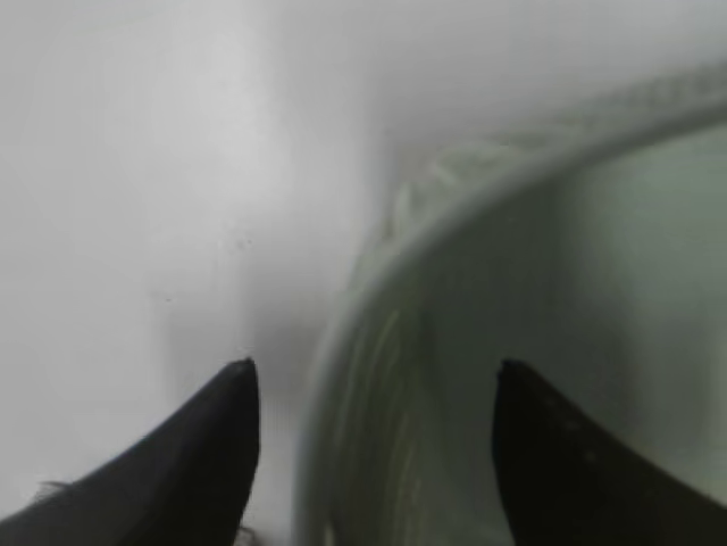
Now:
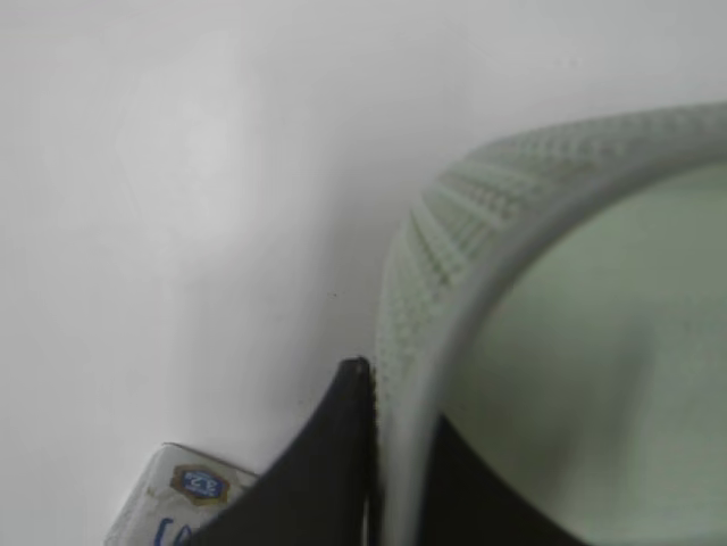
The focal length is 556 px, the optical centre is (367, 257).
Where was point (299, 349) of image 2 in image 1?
[194, 334]
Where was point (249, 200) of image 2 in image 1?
[57, 120]
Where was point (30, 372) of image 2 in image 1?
out of view
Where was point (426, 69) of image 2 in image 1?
out of view
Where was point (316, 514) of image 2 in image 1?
on the gripper
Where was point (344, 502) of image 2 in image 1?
on the gripper
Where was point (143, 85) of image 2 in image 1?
out of view
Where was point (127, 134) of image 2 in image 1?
out of view
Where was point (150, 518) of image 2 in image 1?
out of view
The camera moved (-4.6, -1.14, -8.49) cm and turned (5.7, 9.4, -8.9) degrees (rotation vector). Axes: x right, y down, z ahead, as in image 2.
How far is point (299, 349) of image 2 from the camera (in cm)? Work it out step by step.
In image 1: (194, 334)
Lens distortion: small
Corrected for the turn = (194, 334) rotated by (-5.7, -9.4, 8.9) degrees = (68, 361)
Disparity in x = 68 - 299 = -231 px
Pixels from centre = 68 - 367 = -299 px
Depth = (focal length · move right - pixels from centre · move ahead) / disparity = (556 · (-4.6) - (-299) · (-8.49)) / (-231) = (-2557.6 - 2538.51) / (-231) = -5096.11 / (-231) = 22.1 cm
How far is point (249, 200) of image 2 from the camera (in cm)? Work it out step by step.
In image 1: (57, 120)
Lens distortion: small
Corrected for the turn = (57, 120) rotated by (-5.7, -9.4, 8.9) degrees = (-41, 108)
Disparity in x = -41 - 249 = -290 px
Pixels from centre = -41 - 367 = -408 px
Depth = (focal length · move right - pixels from centre · move ahead) / disparity = (556 · (-4.6) - (-408) · (-8.49)) / (-290) = (-2557.6 - 3463.92) / (-290) = -6021.52 / (-290) = 20.8 cm
